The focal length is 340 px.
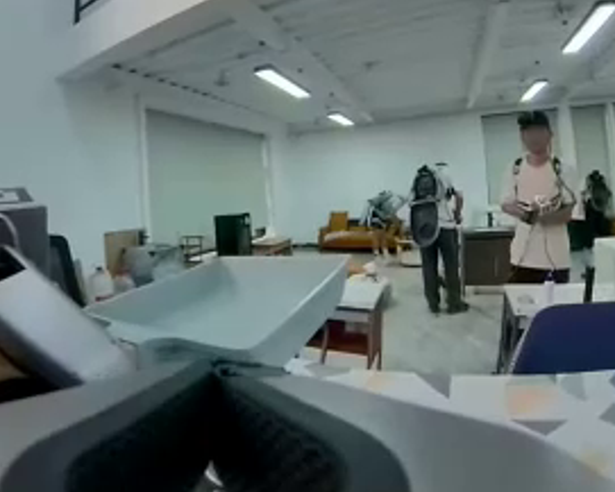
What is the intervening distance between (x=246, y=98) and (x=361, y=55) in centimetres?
201.2

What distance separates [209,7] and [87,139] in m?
1.987

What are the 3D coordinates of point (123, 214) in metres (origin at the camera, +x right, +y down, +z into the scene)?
(-2.033, -0.314, 3.432)

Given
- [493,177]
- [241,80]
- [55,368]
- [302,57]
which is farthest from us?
[493,177]

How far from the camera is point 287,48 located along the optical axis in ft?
9.785

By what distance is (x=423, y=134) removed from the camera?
5679 millimetres

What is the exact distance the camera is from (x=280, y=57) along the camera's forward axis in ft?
11.152

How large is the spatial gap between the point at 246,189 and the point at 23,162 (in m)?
3.710

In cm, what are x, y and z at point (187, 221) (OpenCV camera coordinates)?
(-163.8, -32.0, 449.5)

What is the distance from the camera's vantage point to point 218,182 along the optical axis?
505.4cm

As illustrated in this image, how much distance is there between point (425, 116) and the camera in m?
5.617

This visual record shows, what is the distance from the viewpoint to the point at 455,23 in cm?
285.2

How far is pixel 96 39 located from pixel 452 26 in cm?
332.4

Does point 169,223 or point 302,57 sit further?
point 169,223

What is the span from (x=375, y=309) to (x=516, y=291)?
2.468 feet

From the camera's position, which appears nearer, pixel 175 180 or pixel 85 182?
pixel 85 182

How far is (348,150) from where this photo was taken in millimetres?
6118

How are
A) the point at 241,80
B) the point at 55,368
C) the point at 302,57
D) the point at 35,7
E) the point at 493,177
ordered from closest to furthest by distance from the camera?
the point at 55,368 < the point at 35,7 < the point at 302,57 < the point at 241,80 < the point at 493,177

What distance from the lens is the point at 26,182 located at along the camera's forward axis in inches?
91.70

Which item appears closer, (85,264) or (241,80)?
(85,264)

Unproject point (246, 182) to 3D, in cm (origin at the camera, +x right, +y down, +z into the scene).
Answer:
(-101.5, -107.0, 566.5)

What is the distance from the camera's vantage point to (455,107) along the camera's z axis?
5.359m

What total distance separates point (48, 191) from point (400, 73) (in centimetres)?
433.5
